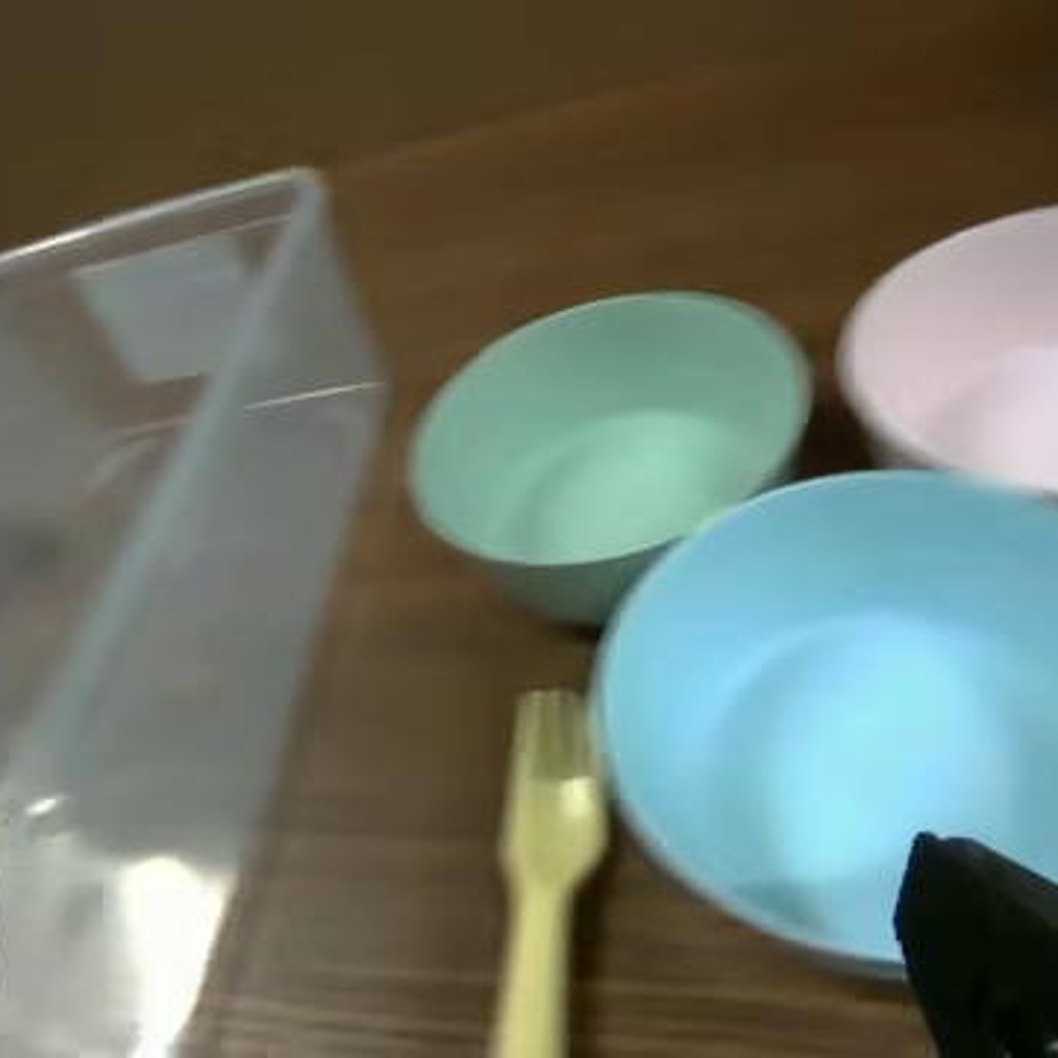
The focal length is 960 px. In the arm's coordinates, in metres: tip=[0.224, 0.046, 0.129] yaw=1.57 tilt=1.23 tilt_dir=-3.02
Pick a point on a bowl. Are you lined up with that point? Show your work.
Bowl: at (900, 662)
Going straight down, the gripper lands: below the image
Offset right in the image ≈ 0.070 m
Offset up in the image ≈ 0.111 m
Image right, in the arm's axes = (cos(yaw), sin(yaw)) = (cos(1.57), sin(1.57)) = (0.001, 1.000)
Image up, in the arm's axes = (-sin(yaw), cos(yaw)) = (-1.000, 0.001)
Move = offset right × image right + offset up × image up = 0.070 × (0.001, 1.000) + 0.111 × (-1.000, 0.001) = (-0.111, 0.070) m
New position = tip + move = (0.224, 0.046) + (-0.111, 0.070) = (0.113, 0.116) m
Length of the move = √((-0.111)² + 0.070²) = 0.131 m
Lined up (within 0.02 m)? 0.131 ≥ 0.02, so no
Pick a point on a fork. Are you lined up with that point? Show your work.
Fork: at (553, 839)
Going straight down, the gripper lands: below the image
Offset right in the image ≈ -0.025 m
Offset up in the image ≈ 0.072 m
Image right, in the arm's axes = (cos(yaw), sin(yaw)) = (cos(1.57), sin(1.57)) = (0.001, 1.000)
Image up, in the arm's axes = (-sin(yaw), cos(yaw)) = (-1.000, 0.001)
Move = offset right × image right + offset up × image up = -0.025 × (0.001, 1.000) + 0.072 × (-1.000, 0.001) = (-0.072, -0.025) m
New position = tip + move = (0.224, 0.046) + (-0.072, -0.025) = (0.152, 0.021) m
Length of the move = √((-0.072)² + (-0.025)²) = 0.076 m
Lined up (within 0.02 m)? 0.076 ≥ 0.02, so no
